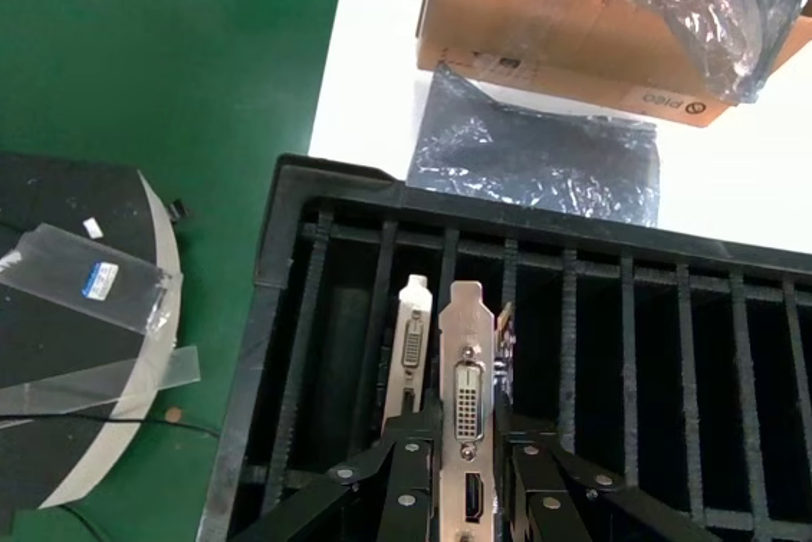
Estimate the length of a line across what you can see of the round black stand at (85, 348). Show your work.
Actual span ≈ 56.3 cm
Edges: (85, 163), (85, 495)
Apparent span = 495 − 163 = 332 px
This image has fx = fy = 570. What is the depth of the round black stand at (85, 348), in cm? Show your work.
Depth = focal length × actual span / apparent span = 570 × 56.3 / 332 = 96.7 cm
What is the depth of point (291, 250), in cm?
32.3
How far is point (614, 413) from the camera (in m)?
0.357
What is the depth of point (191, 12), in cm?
139.9
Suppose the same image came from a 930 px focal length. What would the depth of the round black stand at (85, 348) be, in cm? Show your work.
Depth = focal length × actual span / apparent span = 930 × 56.3 / 332 = 157.7 cm
